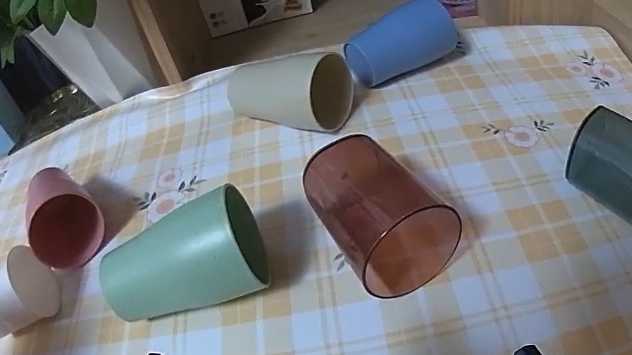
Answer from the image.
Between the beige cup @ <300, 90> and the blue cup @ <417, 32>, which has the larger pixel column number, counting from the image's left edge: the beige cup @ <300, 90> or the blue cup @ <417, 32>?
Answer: The blue cup.
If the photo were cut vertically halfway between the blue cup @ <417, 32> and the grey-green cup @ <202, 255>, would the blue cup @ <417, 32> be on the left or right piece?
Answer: Right.
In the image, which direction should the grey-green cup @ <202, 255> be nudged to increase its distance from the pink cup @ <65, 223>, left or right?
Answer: Right.
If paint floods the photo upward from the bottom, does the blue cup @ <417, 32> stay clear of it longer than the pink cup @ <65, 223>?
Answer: Yes.
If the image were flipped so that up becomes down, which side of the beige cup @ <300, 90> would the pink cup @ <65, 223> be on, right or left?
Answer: Left.
